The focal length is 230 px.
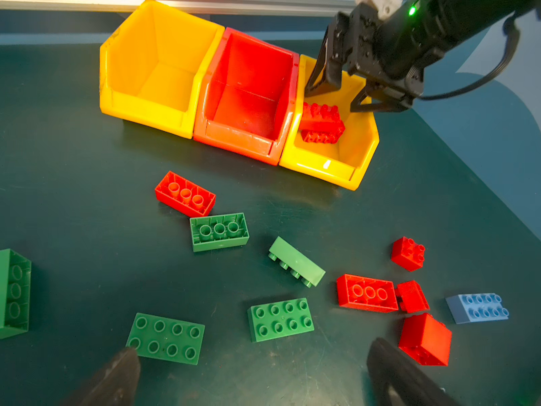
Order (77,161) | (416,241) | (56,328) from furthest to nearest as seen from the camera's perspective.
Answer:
(416,241), (77,161), (56,328)

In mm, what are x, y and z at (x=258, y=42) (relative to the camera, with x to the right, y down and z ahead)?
(-21, -223, 362)

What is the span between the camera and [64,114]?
0.290 m

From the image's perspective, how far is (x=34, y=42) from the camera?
0.337 m

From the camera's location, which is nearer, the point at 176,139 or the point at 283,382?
the point at 283,382

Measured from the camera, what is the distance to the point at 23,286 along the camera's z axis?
0.575 feet

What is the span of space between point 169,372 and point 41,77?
1.341 feet

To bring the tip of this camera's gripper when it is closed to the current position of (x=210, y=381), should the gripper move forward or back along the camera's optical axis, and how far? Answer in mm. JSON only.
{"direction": "forward", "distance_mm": 107}

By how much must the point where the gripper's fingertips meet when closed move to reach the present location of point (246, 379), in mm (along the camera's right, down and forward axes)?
(-13, 100, 117)

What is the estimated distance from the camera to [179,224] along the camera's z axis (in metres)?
0.263

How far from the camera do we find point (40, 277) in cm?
19.2

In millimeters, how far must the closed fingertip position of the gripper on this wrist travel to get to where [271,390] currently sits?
163

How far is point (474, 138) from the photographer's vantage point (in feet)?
1.779

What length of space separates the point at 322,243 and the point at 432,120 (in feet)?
1.567

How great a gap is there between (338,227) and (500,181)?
40.7cm

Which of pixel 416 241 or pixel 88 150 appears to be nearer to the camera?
pixel 88 150

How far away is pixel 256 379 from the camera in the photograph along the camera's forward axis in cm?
20.9

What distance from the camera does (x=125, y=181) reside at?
269 millimetres

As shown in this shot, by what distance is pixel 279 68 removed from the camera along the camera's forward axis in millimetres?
387

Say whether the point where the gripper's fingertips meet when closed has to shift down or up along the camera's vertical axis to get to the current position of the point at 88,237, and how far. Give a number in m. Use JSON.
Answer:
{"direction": "up", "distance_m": 0.024}

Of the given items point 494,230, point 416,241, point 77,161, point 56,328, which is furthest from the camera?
point 494,230

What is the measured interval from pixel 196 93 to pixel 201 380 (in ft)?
0.948

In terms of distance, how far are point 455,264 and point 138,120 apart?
49.7 cm

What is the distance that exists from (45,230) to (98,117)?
163 millimetres

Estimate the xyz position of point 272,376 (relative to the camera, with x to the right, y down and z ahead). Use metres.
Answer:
(0.001, 0.161, 0.214)

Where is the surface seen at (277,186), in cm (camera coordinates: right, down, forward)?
(0.8, -2.0, 33.9)
